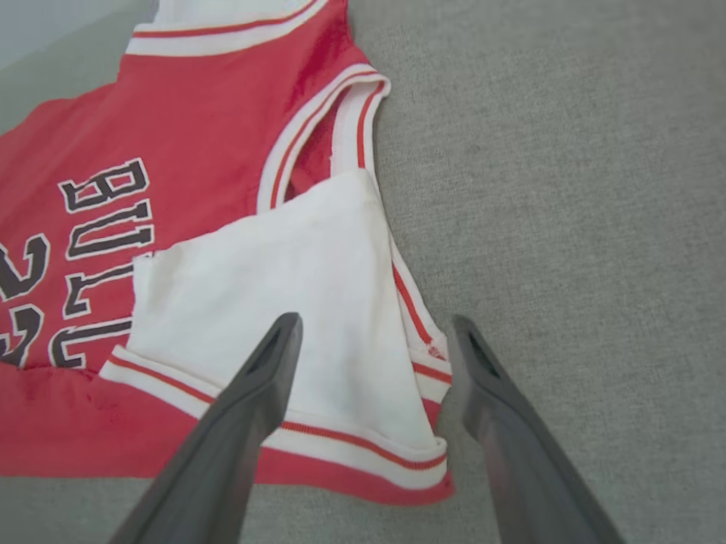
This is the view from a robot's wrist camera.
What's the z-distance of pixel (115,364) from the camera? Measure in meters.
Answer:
0.179 meters.
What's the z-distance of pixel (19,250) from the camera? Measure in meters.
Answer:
0.228 meters.
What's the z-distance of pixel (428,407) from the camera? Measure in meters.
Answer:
0.140 meters.
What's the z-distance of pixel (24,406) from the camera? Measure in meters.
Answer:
0.189 meters.
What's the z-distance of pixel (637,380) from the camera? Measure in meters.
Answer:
0.125 meters.
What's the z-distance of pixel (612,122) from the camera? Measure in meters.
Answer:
0.154 meters.
